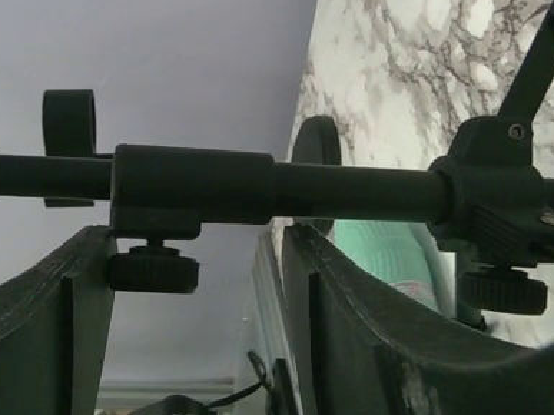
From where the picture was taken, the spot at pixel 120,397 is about 84.8 cm away.
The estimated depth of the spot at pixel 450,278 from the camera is 28.9 cm.
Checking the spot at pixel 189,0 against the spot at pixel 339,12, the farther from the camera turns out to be the spot at pixel 189,0.
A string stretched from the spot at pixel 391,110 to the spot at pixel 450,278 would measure 12.3 cm.
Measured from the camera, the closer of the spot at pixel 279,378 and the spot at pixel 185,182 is the spot at pixel 185,182.
